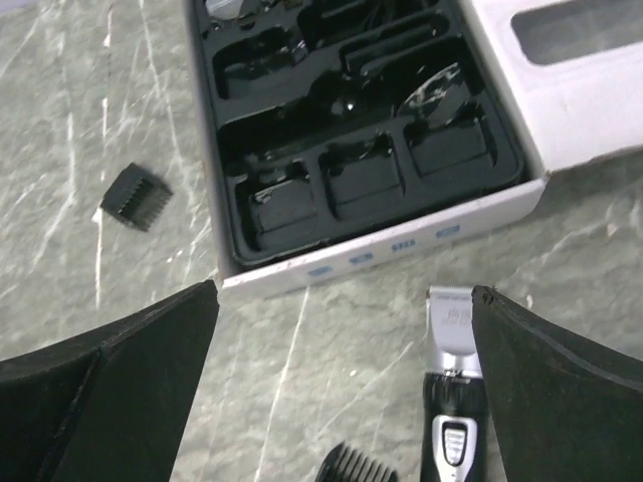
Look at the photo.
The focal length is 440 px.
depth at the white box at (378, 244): 26.9 cm.
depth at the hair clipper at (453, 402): 24.1 cm.
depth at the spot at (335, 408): 30.0 cm.
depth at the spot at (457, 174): 27.4 cm.
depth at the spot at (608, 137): 23.4 cm.
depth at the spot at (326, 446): 29.5 cm.
